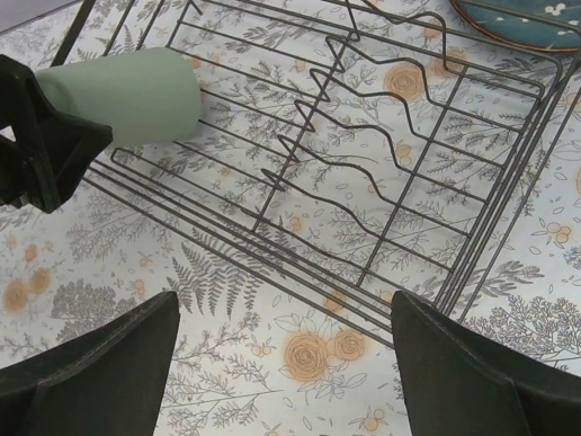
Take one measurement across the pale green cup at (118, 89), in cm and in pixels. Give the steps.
Real size ~ 7.4 cm
Endpoints: (112, 55), (130, 146)
Size in pixels = sqrt((130 - 112)**2 + (146 - 55)**2) = 93 px
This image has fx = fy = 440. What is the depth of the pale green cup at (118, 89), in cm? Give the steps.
Distance = focal length * real size / size in pixels = 440 * 7.4 / 93 = 35.0 cm
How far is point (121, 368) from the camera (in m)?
0.100
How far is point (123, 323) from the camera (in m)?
0.111
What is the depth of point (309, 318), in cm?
40.0
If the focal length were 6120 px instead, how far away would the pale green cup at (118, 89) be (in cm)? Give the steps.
Distance = focal length * real size / size in pixels = 6120 * 7.4 / 93 = 487.0 cm
